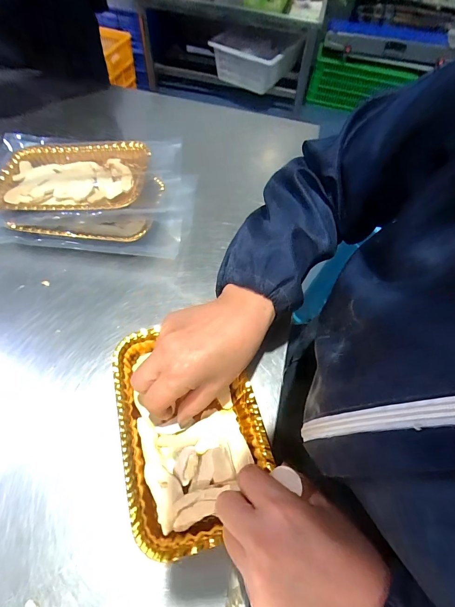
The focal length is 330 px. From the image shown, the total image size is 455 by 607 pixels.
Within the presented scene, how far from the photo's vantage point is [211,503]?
270mm

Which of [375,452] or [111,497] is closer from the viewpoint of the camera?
[375,452]

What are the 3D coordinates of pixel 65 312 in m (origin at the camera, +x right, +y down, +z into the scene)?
(-0.188, 0.010, 0.379)

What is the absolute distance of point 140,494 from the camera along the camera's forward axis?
0.875ft

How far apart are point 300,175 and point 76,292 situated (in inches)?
11.33

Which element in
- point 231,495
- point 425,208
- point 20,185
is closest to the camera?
point 425,208

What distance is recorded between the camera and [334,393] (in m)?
0.22

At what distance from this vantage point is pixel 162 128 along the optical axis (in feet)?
2.77

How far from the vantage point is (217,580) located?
25.0cm

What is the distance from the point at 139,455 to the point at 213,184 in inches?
14.91

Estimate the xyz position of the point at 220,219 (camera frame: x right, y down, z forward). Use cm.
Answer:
(-1.0, -12.0, 46.4)

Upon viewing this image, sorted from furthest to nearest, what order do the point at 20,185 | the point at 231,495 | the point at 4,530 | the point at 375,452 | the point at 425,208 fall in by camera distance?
1. the point at 20,185
2. the point at 4,530
3. the point at 231,495
4. the point at 425,208
5. the point at 375,452

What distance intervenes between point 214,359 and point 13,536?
0.709 feet

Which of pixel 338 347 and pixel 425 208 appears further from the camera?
pixel 338 347

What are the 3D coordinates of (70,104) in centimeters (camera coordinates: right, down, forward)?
(-32.8, -41.8, 68.7)

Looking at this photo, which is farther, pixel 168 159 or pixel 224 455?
pixel 168 159

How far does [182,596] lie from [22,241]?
0.40 m

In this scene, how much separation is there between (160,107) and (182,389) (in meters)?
0.72

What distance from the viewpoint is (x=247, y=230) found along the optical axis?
1.031 ft

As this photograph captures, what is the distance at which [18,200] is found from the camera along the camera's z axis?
42.7cm

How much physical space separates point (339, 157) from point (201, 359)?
222 mm

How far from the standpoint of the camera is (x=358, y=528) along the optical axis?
8.41 inches

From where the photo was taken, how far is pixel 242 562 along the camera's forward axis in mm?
203
